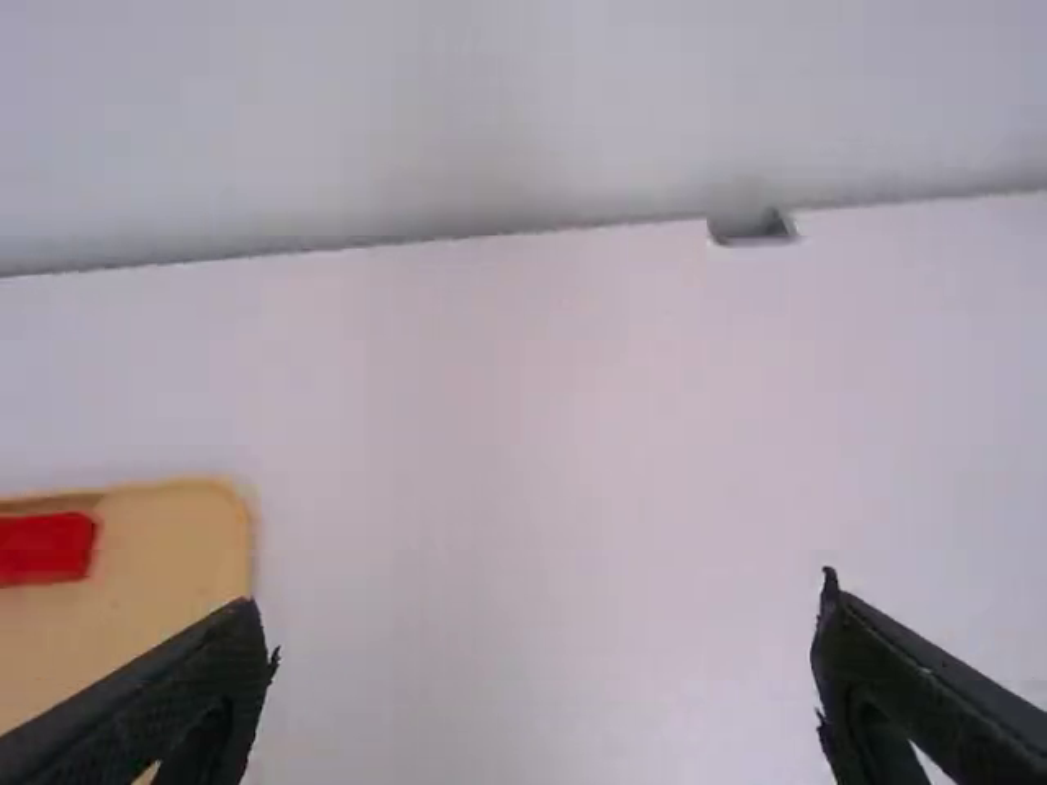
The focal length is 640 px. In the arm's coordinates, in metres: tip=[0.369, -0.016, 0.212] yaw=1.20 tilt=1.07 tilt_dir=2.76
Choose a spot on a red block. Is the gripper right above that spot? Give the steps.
Red block: at (44, 548)
Going straight down, the gripper lands at: (537, 777)
Offset right in the picture ≈ -0.250 m
Offset up in the picture ≈ 0.098 m
Picture right, in the arm's axes = (cos(yaw), sin(yaw)) = (cos(1.20), sin(1.20)) = (0.362, 0.932)
Picture up, in the arm's axes = (-sin(yaw), cos(yaw)) = (-0.932, 0.362)
Move = offset right * picture right + offset up * picture up = -0.250 * (0.362, 0.932) + 0.098 * (-0.932, 0.362) = (-0.182, -0.198) m
Target = tip + move = (0.369, -0.016) + (-0.182, -0.198) = (0.187, -0.214) m
Length of the move = sqrt((-0.182)^2 + (-0.198)^2) = 0.269 m
Lined up (within 0.02 m)? 0.269 >= 0.02, so no
